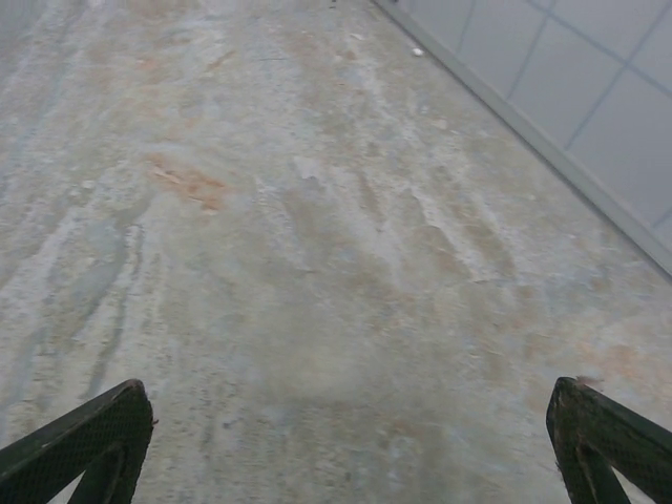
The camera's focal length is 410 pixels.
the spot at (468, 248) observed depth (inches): 8
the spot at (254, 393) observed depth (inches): 6
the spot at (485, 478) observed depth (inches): 6
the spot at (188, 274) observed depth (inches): 7
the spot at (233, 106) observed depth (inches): 10
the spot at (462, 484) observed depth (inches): 6
